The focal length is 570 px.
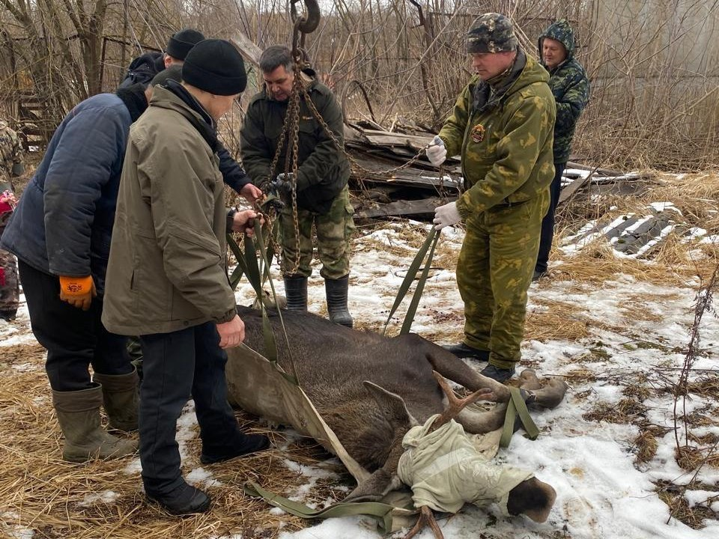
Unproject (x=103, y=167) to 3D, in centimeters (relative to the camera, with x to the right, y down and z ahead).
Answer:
(-129, -51, 286)

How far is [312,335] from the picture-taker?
3811 millimetres

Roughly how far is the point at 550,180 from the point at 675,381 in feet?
5.21

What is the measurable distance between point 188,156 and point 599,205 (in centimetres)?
699

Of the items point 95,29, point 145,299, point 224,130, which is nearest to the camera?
point 145,299

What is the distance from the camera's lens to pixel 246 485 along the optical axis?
307cm

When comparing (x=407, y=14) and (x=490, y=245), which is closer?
(x=490, y=245)

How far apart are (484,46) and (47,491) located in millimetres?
3533

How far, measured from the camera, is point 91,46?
10727 millimetres

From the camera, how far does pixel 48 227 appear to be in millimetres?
2803

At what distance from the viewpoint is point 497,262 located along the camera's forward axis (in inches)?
150

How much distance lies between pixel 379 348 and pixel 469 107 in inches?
72.1

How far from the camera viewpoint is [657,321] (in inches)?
194

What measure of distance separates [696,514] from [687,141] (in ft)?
31.9

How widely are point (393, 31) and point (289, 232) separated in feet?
26.4

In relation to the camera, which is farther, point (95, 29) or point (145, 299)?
point (95, 29)

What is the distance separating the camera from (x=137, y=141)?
2.35 meters

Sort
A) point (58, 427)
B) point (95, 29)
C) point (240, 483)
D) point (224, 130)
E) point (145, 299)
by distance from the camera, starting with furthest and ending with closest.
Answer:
point (95, 29) > point (224, 130) > point (58, 427) > point (240, 483) > point (145, 299)

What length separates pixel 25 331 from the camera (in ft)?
17.3

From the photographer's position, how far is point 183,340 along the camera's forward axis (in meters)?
2.67

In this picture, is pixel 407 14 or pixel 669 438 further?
pixel 407 14

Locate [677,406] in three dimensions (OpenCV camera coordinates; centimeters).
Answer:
(196, 84, 351)

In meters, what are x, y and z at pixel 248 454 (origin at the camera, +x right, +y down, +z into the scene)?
(-0.66, 1.10, 3.37)
